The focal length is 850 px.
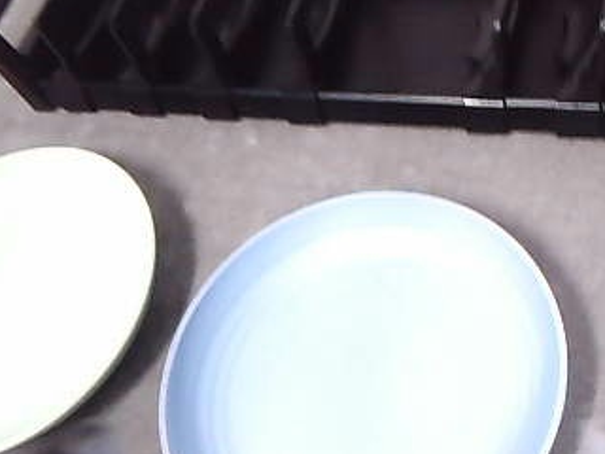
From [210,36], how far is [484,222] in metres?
0.202

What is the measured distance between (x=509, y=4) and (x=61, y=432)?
1.086ft

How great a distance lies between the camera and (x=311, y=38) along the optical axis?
500mm

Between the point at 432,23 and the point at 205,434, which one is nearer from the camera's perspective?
the point at 205,434

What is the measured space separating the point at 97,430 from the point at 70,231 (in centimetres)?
13.8

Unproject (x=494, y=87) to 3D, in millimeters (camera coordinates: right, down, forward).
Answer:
(104, -75, 460)

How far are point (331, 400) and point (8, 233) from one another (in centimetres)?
25.3

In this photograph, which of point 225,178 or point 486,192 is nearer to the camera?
point 486,192

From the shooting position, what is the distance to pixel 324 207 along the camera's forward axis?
0.466 meters

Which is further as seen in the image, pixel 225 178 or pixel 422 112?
pixel 225 178

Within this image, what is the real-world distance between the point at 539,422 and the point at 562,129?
16.5 cm

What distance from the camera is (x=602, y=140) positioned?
1.473ft

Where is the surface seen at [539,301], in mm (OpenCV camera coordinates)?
(114, 36, 400)

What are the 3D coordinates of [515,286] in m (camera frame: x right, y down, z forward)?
(0.106, 0.030, 0.419)

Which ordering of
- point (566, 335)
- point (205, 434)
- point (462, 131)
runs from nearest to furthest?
point (566, 335) < point (205, 434) < point (462, 131)

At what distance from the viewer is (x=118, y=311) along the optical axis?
0.498 metres

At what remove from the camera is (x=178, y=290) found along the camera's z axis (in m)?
0.492

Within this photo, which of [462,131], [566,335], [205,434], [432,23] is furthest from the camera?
[432,23]

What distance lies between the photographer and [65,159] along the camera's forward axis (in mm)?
541

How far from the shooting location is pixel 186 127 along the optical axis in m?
0.560

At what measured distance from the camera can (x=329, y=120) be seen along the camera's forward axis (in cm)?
51.9

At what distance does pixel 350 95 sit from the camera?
1.637ft

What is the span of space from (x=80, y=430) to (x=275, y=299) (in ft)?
0.413
